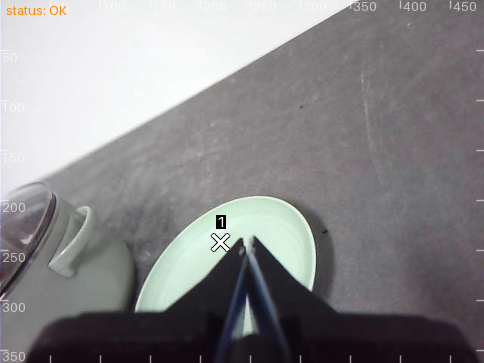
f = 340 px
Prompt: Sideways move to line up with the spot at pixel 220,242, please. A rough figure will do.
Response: 31 millimetres left

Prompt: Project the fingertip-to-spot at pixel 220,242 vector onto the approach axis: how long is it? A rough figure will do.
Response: around 223 millimetres

